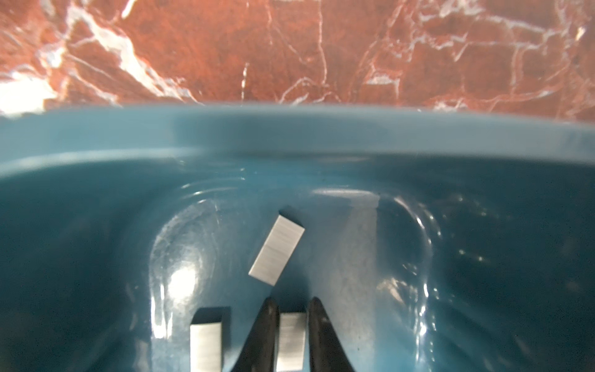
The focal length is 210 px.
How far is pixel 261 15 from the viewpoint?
84mm

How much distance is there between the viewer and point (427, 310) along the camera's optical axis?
102 mm

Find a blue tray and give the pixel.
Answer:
(290,129)

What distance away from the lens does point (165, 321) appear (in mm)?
88

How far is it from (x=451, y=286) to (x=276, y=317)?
8.1cm

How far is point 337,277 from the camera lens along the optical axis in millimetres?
95

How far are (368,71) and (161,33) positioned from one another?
0.279ft

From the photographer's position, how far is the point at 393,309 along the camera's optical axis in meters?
0.10

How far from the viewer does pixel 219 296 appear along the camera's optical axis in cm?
9.0

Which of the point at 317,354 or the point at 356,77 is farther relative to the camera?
the point at 356,77

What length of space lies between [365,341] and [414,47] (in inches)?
5.14

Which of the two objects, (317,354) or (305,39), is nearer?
(317,354)

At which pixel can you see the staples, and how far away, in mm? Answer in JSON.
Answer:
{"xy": [291, 341], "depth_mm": 94}

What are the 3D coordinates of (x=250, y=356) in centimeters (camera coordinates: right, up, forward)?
(-1.1, -4.7, 6.2)

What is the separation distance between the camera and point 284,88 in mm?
89

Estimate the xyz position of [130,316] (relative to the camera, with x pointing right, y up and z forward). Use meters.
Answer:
(-0.062, -0.047, 0.082)

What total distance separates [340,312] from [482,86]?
4.85 inches

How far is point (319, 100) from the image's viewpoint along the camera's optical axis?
92mm
